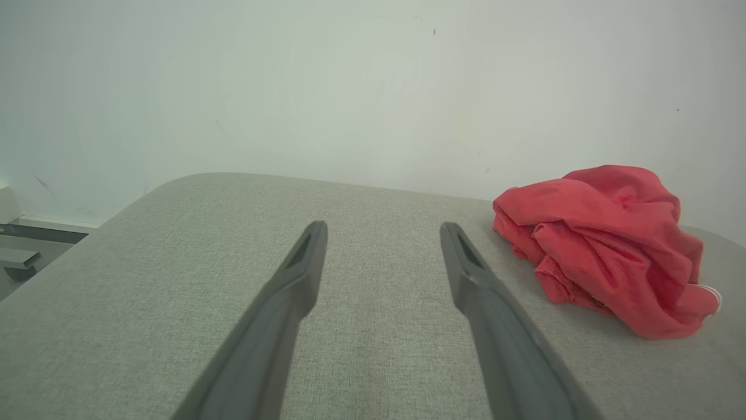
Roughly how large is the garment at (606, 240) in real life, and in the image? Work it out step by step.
Real span ≈ 18.2 cm
Endpoints: (558, 179), (682, 336)
Apparent span = √((682 − 558)² + (336 − 179)²) = 200 px
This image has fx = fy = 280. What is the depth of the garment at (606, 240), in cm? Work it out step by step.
Distance from the camera = focal length × real span / apparent span = 280 × 18.2 / 200 = 25.5 cm
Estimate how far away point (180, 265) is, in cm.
26.6
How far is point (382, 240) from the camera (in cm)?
32.8
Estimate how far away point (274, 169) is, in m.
0.636
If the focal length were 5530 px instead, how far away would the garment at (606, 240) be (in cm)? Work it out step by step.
Distance from the camera = focal length × real span / apparent span = 5530 × 18.2 / 200 = 503.2 cm
